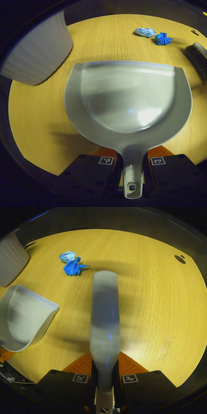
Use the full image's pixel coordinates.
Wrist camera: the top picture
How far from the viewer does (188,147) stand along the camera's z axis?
10.6 cm

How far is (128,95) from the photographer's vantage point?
0.447ft

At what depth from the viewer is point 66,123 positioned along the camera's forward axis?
0.152 m

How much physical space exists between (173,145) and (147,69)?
0.542ft

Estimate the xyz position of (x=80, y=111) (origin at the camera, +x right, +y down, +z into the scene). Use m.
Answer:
(-0.035, 0.013, 0.137)

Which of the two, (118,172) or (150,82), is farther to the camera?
(150,82)

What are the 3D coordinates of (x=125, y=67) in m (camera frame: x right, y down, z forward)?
(0.032, -0.066, 0.136)

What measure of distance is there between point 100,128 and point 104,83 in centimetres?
7.9

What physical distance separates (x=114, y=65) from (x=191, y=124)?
0.194 m

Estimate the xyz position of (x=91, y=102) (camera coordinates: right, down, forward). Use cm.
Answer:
(-2.0, -0.2, 14.6)

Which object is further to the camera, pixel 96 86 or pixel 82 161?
pixel 96 86

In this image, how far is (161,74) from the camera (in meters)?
0.125

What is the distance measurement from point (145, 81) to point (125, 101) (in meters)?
0.049

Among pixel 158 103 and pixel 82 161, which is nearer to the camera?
pixel 82 161

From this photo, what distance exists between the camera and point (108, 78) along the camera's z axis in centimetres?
14.3

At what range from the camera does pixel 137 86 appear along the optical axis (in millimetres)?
134

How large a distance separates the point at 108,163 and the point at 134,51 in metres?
0.202

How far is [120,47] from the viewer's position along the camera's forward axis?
15.3 cm

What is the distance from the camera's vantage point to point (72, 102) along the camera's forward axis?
0.132 metres

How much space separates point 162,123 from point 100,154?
3.89 inches

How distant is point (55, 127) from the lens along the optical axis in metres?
0.156
